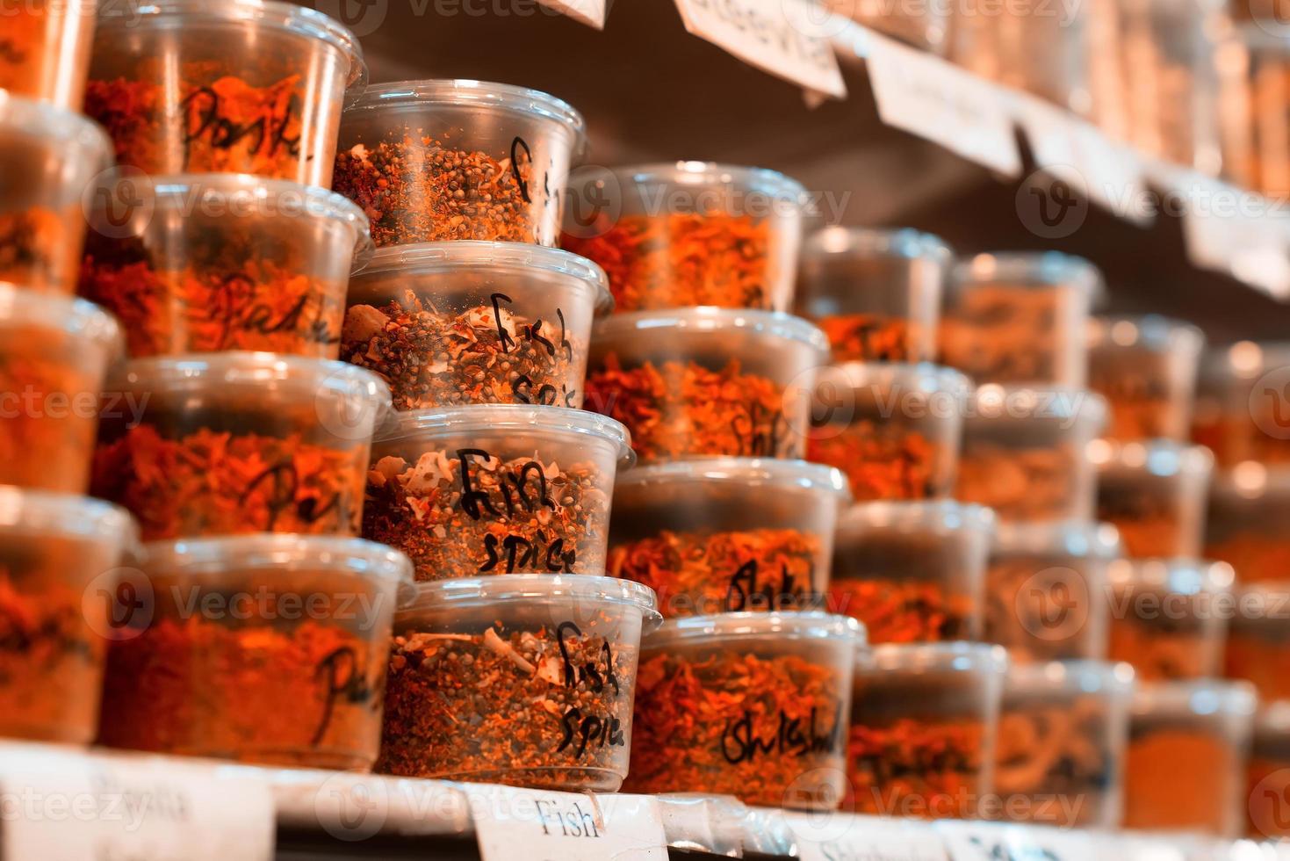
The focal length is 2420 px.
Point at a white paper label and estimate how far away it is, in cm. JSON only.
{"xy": [943, 104], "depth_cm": 130.2}
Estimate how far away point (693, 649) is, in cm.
112.6
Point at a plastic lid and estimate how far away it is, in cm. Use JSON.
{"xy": [277, 556], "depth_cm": 90.1}
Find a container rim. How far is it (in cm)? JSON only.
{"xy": [494, 262], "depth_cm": 105.6}
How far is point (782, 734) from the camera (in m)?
1.12
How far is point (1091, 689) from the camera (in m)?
1.39
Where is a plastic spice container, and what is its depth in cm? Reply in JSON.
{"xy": [255, 651], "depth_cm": 89.2}
